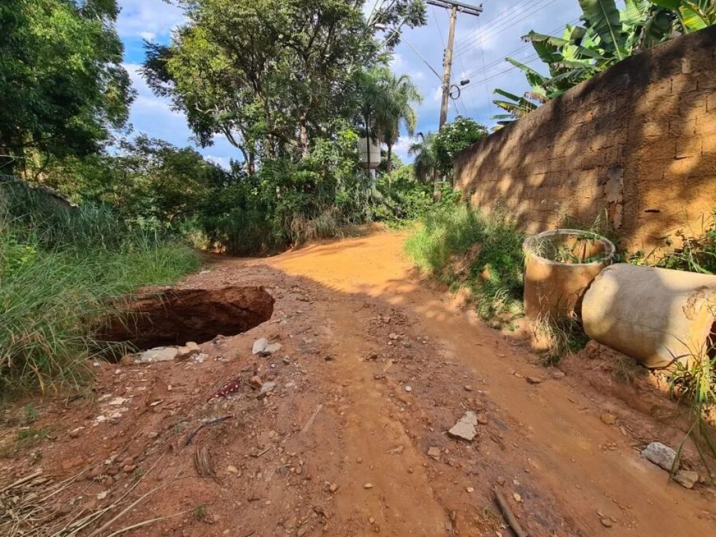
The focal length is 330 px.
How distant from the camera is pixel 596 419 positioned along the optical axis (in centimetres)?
234

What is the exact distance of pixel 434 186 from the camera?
10.9m

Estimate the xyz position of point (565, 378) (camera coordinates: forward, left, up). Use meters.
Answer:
(2.82, -1.80, -0.95)

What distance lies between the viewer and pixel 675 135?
10.2 feet

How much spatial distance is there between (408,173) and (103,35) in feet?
57.4

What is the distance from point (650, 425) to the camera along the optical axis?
2.19m

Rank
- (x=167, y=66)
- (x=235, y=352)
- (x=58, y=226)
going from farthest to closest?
(x=167, y=66)
(x=58, y=226)
(x=235, y=352)

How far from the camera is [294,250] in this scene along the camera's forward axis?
32.8 feet

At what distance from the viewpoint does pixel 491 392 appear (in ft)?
8.68

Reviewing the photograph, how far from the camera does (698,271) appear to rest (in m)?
2.55

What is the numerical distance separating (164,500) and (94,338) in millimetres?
2469

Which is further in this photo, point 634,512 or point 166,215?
point 166,215

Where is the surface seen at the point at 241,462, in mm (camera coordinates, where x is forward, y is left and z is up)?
(1935, 660, -1102)

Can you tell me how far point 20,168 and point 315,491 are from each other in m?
11.2

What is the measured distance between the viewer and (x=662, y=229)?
3.17 meters

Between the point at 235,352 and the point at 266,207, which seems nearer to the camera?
the point at 235,352

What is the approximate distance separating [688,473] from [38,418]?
390 centimetres

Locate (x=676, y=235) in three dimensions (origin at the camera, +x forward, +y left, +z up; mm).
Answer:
(3032, -3012, 309)

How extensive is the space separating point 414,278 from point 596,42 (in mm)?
4933

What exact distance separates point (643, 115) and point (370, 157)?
10906 millimetres

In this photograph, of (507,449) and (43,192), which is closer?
(507,449)

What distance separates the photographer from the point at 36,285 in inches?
120

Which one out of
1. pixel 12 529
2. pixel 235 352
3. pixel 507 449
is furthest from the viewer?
pixel 235 352
